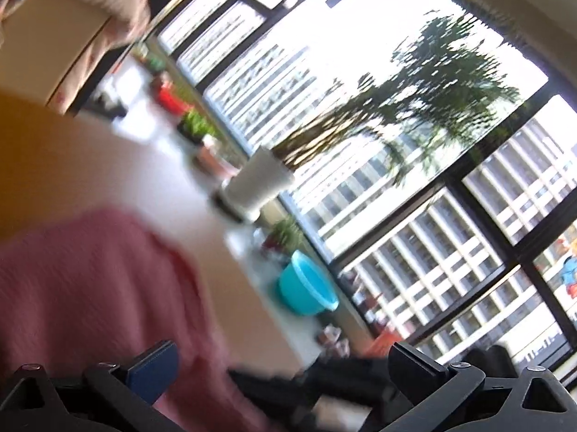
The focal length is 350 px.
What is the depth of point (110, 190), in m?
0.300
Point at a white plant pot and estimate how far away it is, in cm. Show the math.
Location: (264, 177)
Endpoints: (230, 211), (280, 161)
Size in the image = √((280 - 230)² + (211 - 161)²) = 71 px
True size ≈ 41.3 cm
Distance from the camera = focal length · true size / size in the image = 350 · 41.3 / 71 = 203.6 cm
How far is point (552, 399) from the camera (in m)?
0.064
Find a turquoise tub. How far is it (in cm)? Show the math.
Location: (305, 288)
Endpoints: (285, 268), (326, 309)
Size in the image = √((326 - 285)² + (309 - 268)²) = 58 px
True size ≈ 30.9 cm
Distance from the camera = focal length · true size / size in the image = 350 · 30.9 / 58 = 186.5 cm
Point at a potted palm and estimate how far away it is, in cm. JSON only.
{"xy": [442, 93], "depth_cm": 166.9}
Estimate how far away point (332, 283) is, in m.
2.053
